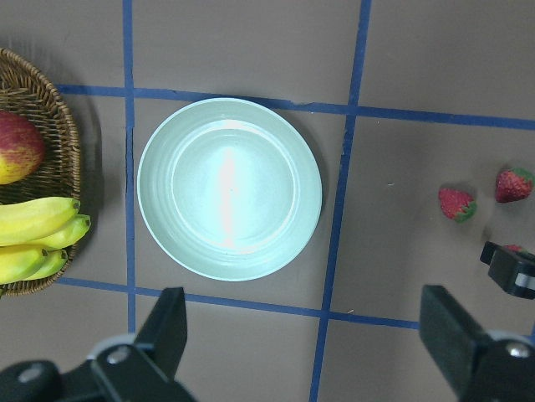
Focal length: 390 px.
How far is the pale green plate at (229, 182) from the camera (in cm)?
40.9
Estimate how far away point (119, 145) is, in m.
0.44
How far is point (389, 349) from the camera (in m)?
0.47
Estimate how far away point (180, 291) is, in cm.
13.7
